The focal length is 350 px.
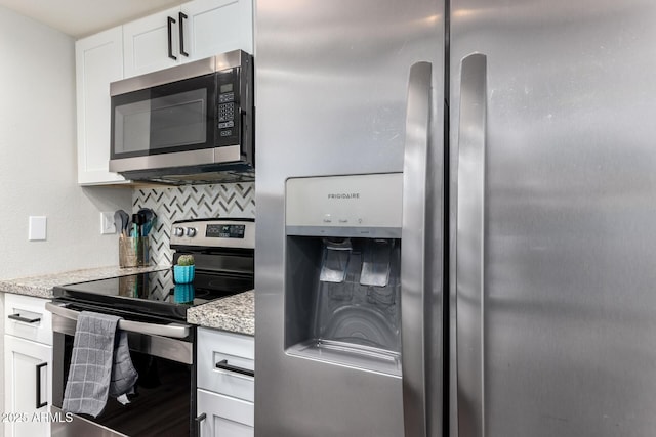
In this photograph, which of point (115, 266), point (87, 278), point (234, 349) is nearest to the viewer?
point (234, 349)

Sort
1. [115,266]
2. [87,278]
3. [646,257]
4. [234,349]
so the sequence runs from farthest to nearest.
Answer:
1. [115,266]
2. [87,278]
3. [234,349]
4. [646,257]

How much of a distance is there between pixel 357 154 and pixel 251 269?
1.09m

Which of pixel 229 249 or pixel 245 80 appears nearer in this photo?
pixel 245 80

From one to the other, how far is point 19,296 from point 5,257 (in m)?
0.22

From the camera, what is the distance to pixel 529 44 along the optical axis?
58 centimetres

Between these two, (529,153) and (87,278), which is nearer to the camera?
(529,153)

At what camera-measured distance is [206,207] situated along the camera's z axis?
195 centimetres

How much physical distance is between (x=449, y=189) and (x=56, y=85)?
2090mm

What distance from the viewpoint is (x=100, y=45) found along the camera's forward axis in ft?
5.88

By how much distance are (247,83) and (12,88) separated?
46.3 inches

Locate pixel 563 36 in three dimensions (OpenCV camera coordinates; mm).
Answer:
(376, -291, 567)

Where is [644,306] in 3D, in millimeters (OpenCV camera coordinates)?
(464, 129, 521)

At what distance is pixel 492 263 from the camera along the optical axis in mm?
599

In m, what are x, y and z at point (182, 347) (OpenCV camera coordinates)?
(-0.45, 0.40, 1.10)

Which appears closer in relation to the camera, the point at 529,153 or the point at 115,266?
the point at 529,153

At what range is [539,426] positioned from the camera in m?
0.58

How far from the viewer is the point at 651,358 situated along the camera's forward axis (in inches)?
20.4

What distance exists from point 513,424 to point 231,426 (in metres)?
0.77

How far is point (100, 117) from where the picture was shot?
180 centimetres

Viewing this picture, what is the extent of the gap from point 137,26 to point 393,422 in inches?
75.8

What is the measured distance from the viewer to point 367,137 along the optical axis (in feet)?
2.34

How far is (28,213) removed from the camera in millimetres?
1709
